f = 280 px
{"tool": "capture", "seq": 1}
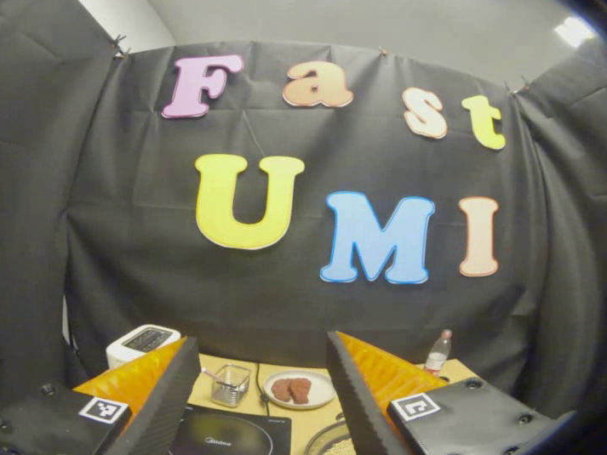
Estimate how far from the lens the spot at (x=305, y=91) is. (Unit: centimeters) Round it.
92 centimeters

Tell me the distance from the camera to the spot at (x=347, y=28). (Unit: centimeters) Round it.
186 centimeters

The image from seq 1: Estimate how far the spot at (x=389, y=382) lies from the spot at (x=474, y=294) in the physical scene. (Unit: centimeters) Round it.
105 centimeters

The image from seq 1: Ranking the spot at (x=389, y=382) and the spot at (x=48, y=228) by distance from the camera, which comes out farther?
The spot at (x=48, y=228)

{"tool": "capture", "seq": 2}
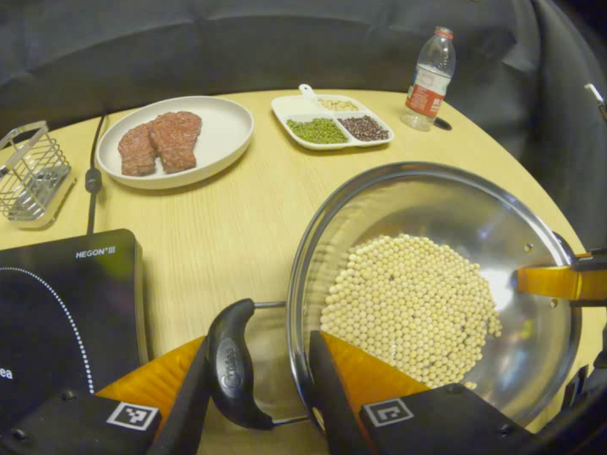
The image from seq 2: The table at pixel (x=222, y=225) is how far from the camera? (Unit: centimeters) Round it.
26 centimeters

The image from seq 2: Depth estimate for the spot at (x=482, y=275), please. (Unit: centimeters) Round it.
24 centimeters

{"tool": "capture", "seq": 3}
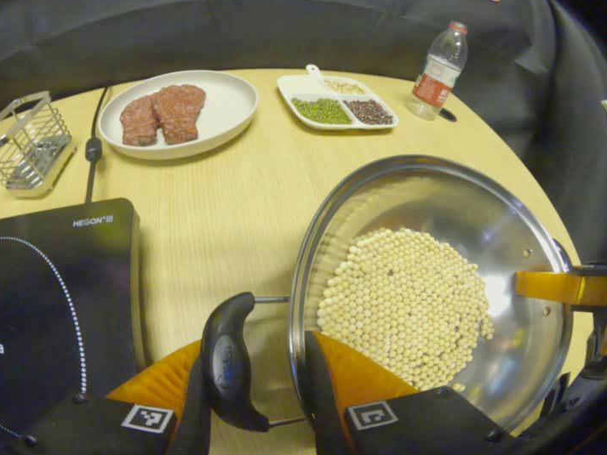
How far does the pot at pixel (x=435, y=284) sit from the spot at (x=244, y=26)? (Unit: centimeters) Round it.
52 centimeters

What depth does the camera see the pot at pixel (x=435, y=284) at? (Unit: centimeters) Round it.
23 centimeters

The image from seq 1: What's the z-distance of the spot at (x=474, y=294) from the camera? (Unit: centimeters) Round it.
89 centimeters

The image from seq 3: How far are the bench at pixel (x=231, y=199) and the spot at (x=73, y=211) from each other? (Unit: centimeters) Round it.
15 centimeters

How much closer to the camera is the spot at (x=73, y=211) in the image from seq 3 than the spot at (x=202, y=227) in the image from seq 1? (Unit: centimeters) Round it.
69 centimeters

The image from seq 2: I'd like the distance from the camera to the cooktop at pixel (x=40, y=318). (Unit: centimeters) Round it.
11 centimeters

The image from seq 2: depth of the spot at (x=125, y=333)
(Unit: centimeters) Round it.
13 centimeters

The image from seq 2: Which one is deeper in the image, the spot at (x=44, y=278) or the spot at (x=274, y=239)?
The spot at (x=274, y=239)

